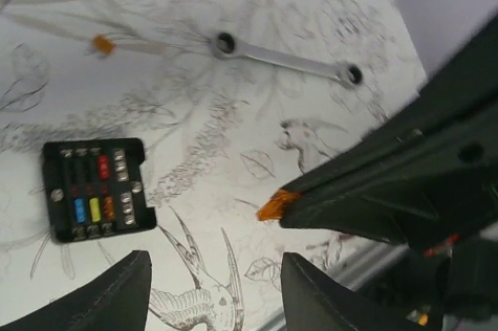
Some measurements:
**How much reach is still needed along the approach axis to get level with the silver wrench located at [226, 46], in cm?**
36.7 cm

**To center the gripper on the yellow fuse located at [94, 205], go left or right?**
left

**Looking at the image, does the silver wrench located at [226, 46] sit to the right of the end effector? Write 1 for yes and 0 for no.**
1

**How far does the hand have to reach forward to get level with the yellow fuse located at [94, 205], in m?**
0.143 m

